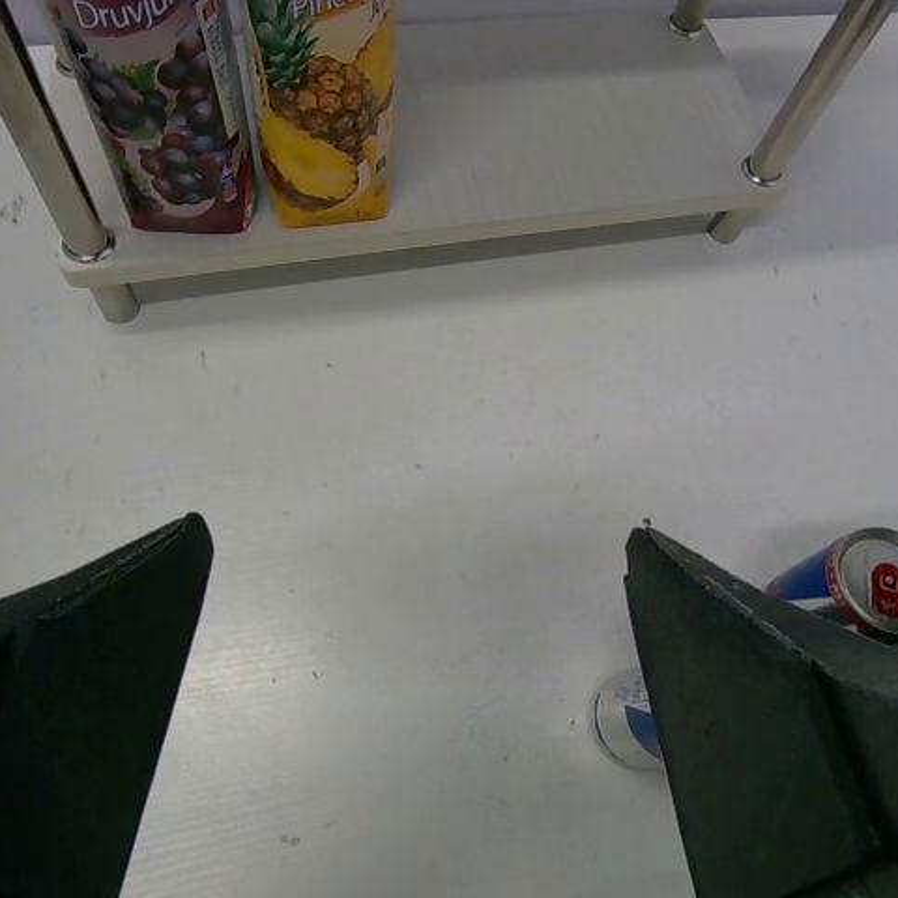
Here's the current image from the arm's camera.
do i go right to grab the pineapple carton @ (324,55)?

No

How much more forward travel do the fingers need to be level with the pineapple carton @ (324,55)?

Around 284 mm forward.

